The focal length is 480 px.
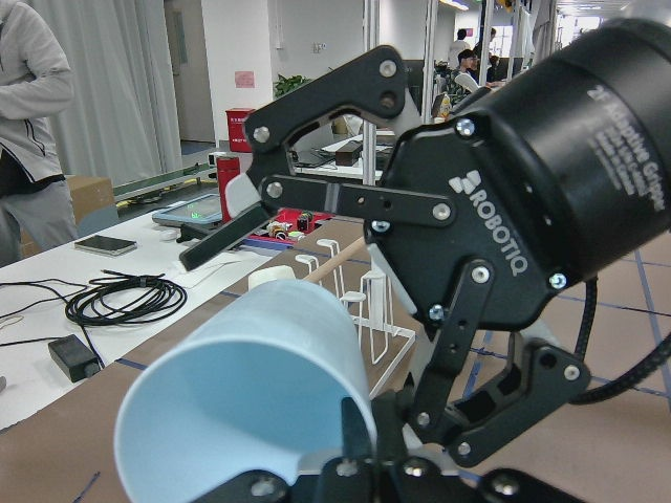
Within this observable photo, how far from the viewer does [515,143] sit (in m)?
0.148

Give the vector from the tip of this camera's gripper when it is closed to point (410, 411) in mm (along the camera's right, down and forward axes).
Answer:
(14, 0, 15)

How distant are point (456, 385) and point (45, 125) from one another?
1.708 metres

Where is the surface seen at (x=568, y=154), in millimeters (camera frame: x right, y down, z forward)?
(67, -28, 143)

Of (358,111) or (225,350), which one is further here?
(225,350)

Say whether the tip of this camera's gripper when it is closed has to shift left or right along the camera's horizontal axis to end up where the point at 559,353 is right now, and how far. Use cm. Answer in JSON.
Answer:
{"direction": "right", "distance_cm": 6.6}

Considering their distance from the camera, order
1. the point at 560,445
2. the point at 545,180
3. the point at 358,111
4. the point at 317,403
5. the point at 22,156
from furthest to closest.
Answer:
1. the point at 22,156
2. the point at 560,445
3. the point at 317,403
4. the point at 358,111
5. the point at 545,180

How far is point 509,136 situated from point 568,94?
21mm

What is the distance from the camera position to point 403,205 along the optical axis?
16.0 centimetres

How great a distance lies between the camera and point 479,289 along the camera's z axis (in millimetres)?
164

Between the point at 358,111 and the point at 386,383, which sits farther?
the point at 386,383

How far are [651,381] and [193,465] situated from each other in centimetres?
68.3

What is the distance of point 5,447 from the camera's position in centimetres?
54.3

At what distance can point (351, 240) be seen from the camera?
114.8cm

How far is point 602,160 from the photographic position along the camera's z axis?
141 millimetres

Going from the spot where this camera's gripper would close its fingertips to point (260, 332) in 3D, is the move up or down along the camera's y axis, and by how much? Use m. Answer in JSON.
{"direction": "up", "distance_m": 0.034}

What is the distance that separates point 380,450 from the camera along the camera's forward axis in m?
0.129

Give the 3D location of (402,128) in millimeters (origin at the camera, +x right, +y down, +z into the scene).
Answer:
(22, -43, 169)

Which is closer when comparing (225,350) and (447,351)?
(447,351)

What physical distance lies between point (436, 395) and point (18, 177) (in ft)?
6.318

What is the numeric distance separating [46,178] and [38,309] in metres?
0.918

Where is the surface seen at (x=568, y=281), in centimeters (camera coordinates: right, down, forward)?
(7.8, 1.0, 16.5)

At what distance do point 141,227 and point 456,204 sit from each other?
1457 millimetres

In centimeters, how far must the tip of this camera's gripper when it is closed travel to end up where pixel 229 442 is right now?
5.9

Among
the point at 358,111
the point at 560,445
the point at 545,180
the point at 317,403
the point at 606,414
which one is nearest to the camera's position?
the point at 545,180

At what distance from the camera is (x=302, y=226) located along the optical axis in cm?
139.7

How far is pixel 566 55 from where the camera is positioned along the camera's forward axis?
156 mm
